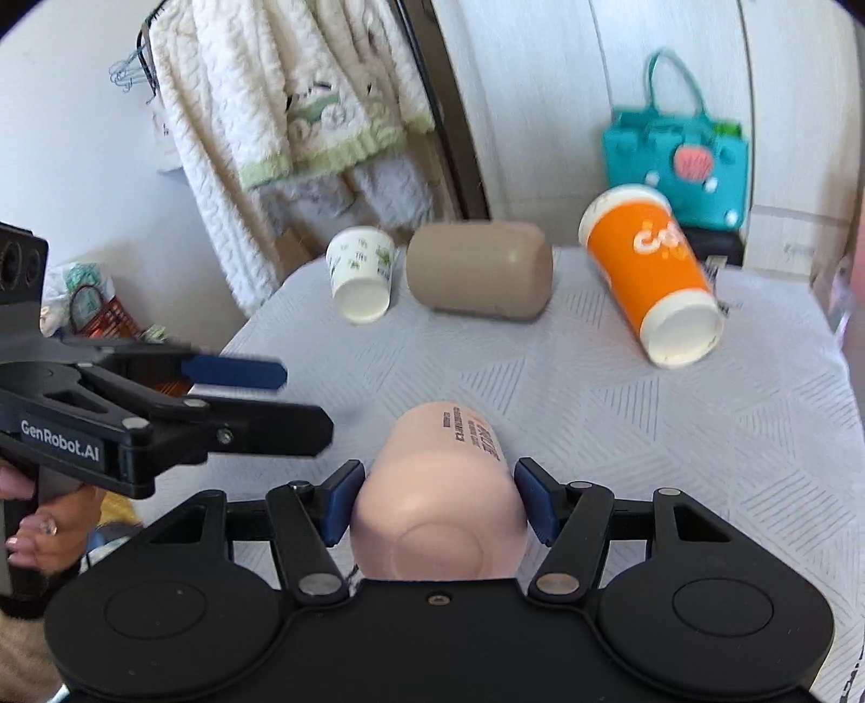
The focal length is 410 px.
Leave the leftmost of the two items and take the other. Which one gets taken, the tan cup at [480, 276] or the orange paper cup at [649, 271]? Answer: The orange paper cup.
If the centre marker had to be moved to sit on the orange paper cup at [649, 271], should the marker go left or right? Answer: Right.
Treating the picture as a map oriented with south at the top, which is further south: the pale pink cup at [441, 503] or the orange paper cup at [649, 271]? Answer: The orange paper cup.
